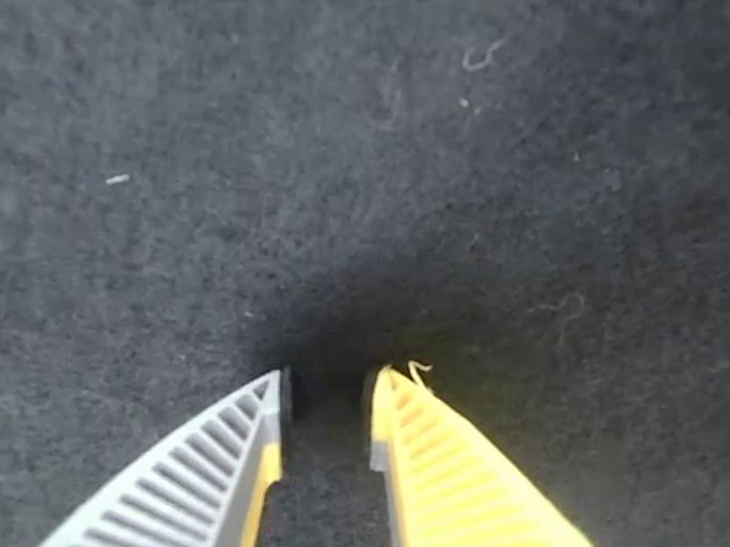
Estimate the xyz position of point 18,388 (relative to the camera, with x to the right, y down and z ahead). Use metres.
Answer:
(-0.061, 0.020, 0.115)

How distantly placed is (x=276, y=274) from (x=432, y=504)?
0.142 ft

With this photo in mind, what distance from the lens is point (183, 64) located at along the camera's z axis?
9.5 cm

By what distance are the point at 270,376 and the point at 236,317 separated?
0.038 feet

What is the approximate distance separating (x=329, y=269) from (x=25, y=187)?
0.049m

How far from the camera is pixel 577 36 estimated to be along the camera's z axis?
97mm

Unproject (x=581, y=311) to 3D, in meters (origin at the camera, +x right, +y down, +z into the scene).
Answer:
(0.036, 0.007, 0.116)

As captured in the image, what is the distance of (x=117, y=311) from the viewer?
11.1cm

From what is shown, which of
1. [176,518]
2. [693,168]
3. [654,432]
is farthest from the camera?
[654,432]

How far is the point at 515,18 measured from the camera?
0.095 metres

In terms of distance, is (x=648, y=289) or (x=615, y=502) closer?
(x=648, y=289)

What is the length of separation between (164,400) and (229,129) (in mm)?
51

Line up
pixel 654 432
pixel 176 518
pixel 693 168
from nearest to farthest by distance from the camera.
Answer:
pixel 176 518 < pixel 693 168 < pixel 654 432

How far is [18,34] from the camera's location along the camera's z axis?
9.2 cm

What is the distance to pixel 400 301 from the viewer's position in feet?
0.371

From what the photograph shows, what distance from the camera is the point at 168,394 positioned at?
0.118m

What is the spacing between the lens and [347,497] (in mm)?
131

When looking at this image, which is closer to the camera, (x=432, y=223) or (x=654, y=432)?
(x=432, y=223)

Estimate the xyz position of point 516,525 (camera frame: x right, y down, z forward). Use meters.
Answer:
(0.020, 0.033, 0.087)

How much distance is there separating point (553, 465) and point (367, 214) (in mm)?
63

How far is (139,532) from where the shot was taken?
81 millimetres

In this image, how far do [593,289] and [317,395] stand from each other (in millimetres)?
51
